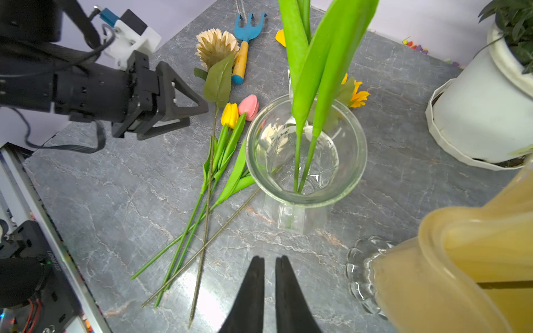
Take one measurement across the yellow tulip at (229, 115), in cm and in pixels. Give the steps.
True size ≈ 4.2 cm
Endpoints: (227, 125), (234, 103)
Size in pixels = √((234 − 227)² + (125 − 103)²) = 23 px
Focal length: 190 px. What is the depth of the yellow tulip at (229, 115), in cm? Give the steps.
Distance = focal length × true size / size in pixels = 190 × 4.2 / 23 = 34.7 cm
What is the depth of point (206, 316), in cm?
26.4
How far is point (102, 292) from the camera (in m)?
0.290
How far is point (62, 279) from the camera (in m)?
0.301
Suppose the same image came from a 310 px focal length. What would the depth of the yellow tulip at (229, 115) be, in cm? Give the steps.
Distance = focal length × true size / size in pixels = 310 × 4.2 / 23 = 56.6 cm
